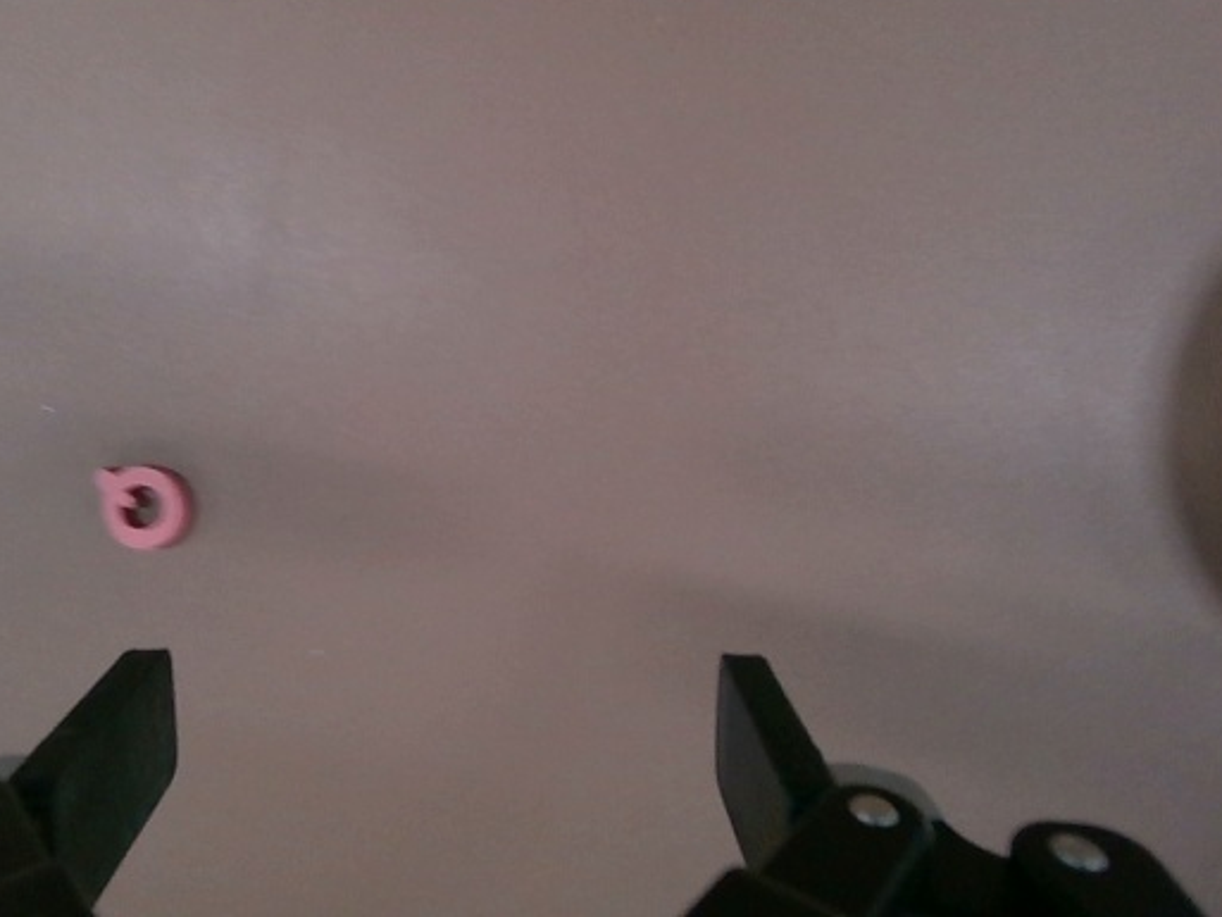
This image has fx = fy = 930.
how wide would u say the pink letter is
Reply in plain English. Probably around 3.6 centimetres.
